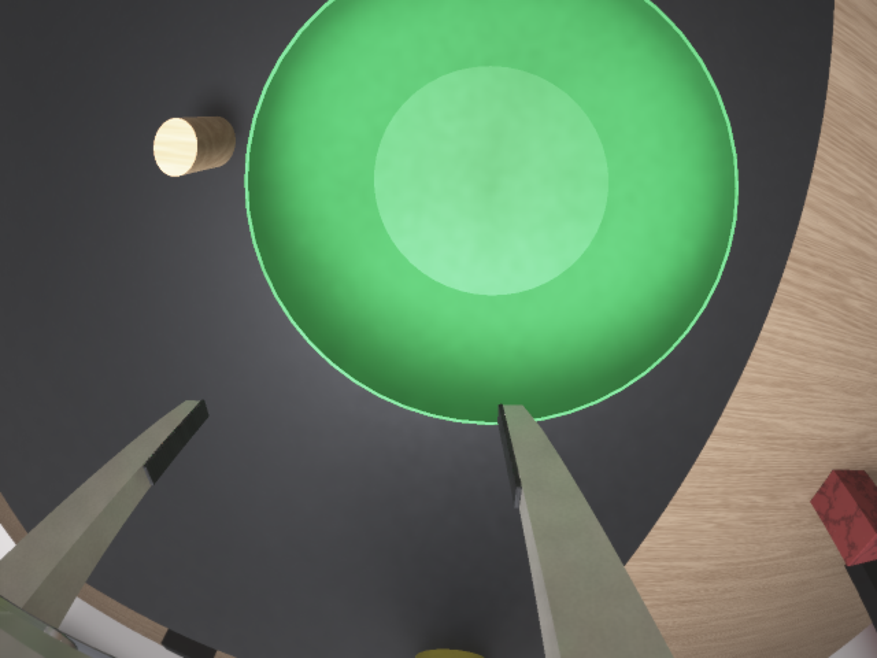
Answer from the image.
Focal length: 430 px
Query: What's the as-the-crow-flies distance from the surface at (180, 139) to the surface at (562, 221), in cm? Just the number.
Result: 18
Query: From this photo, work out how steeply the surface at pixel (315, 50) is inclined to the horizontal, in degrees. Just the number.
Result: 75
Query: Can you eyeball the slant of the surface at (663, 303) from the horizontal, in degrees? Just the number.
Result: 69
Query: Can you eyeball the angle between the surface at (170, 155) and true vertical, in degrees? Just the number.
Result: 90
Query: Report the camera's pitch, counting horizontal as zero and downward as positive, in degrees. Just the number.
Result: 63
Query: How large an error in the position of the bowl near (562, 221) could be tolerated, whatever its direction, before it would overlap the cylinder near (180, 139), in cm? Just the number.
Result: 4
